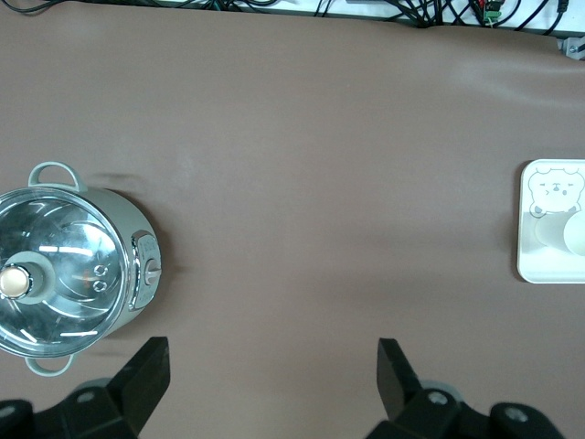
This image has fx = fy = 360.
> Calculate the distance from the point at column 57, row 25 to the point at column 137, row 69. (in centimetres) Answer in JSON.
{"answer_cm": 15.3}
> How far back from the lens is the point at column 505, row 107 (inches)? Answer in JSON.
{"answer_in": 24.5}
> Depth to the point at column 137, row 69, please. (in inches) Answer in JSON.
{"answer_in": 23.9}
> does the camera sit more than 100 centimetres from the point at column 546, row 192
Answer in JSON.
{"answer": false}
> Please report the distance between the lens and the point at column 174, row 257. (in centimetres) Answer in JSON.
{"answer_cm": 62.7}
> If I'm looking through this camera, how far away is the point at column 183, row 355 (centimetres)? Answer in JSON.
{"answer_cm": 63.5}
